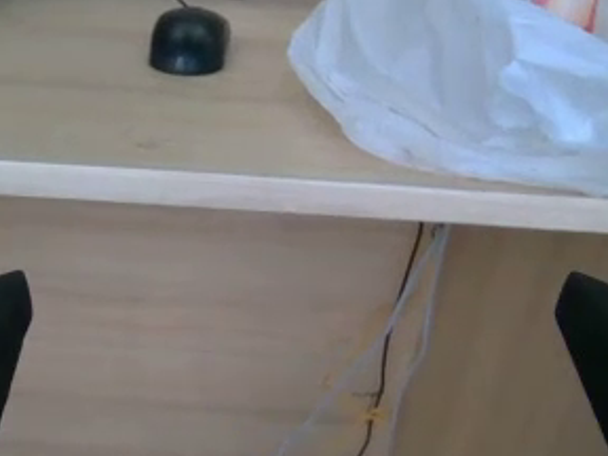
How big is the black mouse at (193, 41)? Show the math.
True span ≈ 4.8 cm
Edges: (153, 41), (226, 41)
Apparent span = 226 − 153 = 73 px
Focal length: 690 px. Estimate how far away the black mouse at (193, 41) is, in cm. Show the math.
Depth = focal length × true span ÷ apparent span = 690 × 4.8 ÷ 73 = 45.4 cm
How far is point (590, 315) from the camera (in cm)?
12.0
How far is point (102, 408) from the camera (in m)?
1.057
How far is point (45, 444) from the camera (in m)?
1.116
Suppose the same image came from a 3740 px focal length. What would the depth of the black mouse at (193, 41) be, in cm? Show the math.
Depth = focal length × true span ÷ apparent span = 3740 × 4.8 ÷ 73 = 245.9 cm
